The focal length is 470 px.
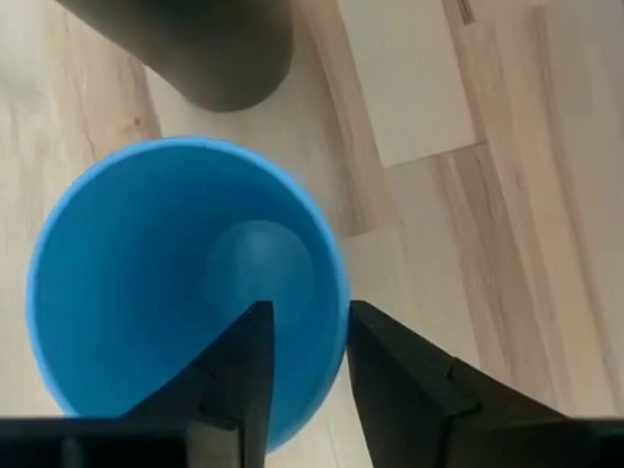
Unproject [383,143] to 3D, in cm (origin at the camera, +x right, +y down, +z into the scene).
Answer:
(3.1, -4.0, 21.1)

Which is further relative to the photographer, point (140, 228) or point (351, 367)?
point (140, 228)

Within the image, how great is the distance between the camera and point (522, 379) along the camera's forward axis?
0.21 metres

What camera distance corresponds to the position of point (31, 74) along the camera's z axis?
21.8cm

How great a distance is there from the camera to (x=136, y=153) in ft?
0.34

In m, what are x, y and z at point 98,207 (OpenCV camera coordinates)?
(-0.053, -0.007, 0.113)

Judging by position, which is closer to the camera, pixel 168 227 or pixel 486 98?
pixel 168 227

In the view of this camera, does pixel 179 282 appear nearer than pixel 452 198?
Yes

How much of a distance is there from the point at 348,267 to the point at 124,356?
108mm

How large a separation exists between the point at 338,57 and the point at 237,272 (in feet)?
0.35

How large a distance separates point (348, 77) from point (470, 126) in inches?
2.24

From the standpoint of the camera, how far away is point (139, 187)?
119 mm

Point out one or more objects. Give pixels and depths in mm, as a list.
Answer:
- cup [182,286]: 181 mm

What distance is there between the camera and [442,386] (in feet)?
0.22

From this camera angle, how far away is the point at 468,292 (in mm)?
208

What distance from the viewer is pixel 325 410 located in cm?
20.8

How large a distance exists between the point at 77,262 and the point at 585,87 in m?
0.21

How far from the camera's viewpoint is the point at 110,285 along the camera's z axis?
5.13 inches
